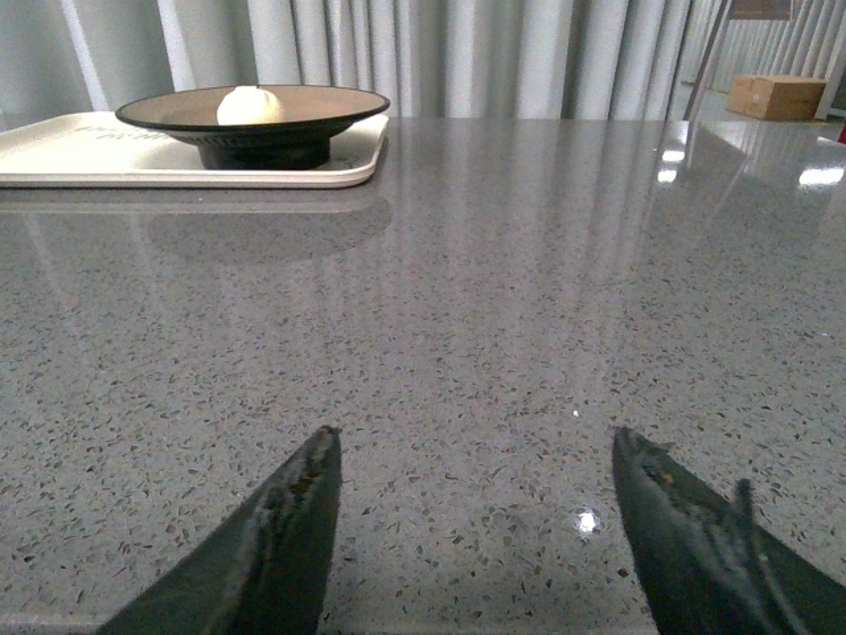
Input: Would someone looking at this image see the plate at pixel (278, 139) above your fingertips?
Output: Yep.
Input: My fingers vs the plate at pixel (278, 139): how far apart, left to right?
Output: It comes to 12.0 cm left.
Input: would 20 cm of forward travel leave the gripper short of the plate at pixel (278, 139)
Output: Yep
